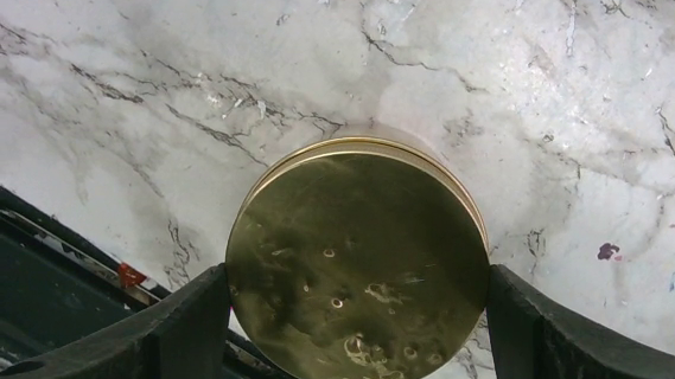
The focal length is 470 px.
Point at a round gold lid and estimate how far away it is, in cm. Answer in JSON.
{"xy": [357, 250], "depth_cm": 13.9}
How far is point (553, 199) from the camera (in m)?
0.203
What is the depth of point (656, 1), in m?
0.177
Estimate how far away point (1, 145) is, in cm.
19.9
